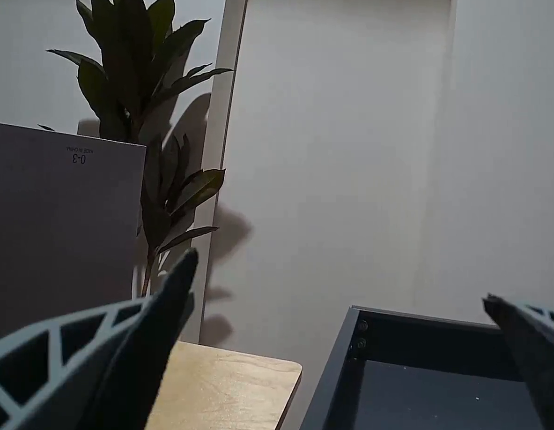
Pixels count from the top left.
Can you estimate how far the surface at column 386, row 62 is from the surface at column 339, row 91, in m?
0.205 metres.

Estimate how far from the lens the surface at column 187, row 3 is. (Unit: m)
1.577 metres.

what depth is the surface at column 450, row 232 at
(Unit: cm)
142.1 centimetres.

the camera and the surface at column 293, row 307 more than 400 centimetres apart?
Nope.

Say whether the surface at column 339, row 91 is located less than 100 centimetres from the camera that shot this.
Nope.

